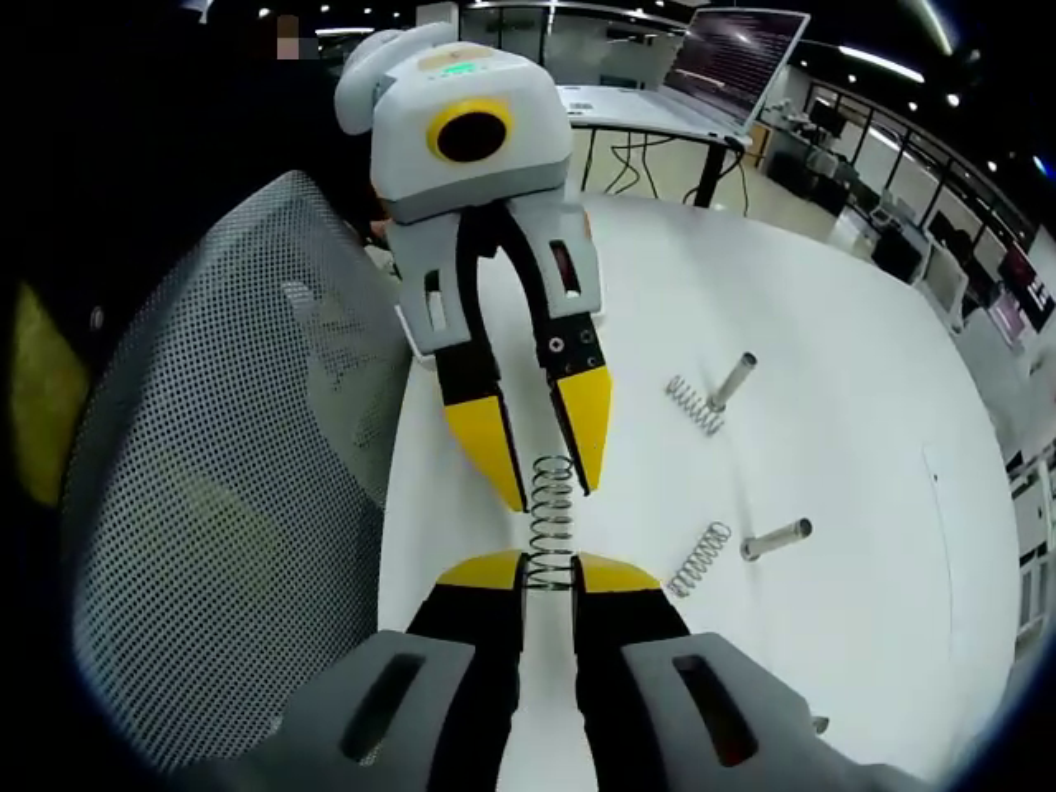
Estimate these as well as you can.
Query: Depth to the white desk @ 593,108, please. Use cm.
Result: 32.9 cm.
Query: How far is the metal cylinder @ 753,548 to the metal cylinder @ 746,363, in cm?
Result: 12.0 cm.
